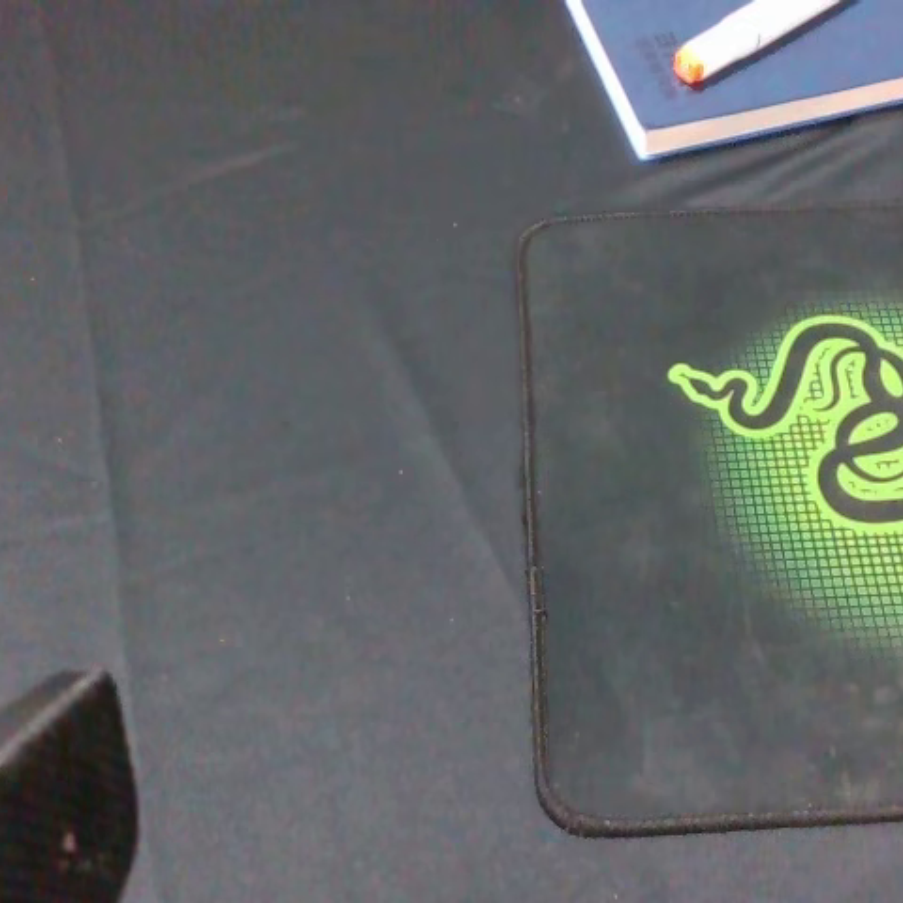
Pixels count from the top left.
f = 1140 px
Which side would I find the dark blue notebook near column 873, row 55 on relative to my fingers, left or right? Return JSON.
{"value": "right"}
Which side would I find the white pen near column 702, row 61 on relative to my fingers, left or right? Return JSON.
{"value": "right"}
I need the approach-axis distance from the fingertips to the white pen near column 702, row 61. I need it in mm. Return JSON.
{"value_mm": 400}
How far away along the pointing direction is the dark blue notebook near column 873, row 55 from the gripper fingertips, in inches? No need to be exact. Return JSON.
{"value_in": 17}
